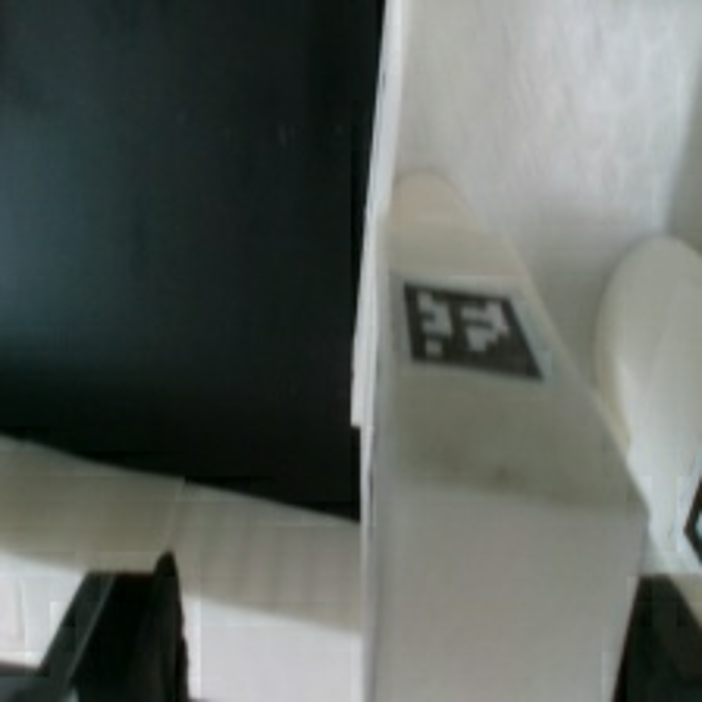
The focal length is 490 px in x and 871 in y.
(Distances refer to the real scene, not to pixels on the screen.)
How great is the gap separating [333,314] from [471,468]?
0.299 ft

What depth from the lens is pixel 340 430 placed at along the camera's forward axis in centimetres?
15.5

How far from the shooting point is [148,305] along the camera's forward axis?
0.481ft

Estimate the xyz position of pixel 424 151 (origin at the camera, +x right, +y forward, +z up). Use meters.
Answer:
(0.018, 0.133, 0.029)

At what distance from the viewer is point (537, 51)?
0.127m

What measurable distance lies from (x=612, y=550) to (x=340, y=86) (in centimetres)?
9.7

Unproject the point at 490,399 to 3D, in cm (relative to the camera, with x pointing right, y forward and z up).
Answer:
(1.9, 6.8, -0.4)

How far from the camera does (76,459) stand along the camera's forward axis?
158 millimetres

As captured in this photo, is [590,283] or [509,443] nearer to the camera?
[509,443]

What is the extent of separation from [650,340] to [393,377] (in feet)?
0.323

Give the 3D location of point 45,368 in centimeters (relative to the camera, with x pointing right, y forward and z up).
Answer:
(-9.5, 15.2, -0.4)

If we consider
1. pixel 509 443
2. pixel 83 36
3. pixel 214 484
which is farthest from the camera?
pixel 214 484

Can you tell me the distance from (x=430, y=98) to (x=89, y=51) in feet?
0.295

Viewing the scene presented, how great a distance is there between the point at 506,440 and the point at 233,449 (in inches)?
4.39

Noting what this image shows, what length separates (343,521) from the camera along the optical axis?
162mm

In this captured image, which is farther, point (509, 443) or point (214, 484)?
point (214, 484)

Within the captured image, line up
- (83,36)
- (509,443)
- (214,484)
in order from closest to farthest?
(509,443) < (83,36) < (214,484)

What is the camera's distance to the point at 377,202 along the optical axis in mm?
136

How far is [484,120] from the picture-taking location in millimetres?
131

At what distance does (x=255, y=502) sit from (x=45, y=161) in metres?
0.082

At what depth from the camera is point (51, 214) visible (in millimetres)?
141

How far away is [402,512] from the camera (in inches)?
2.24
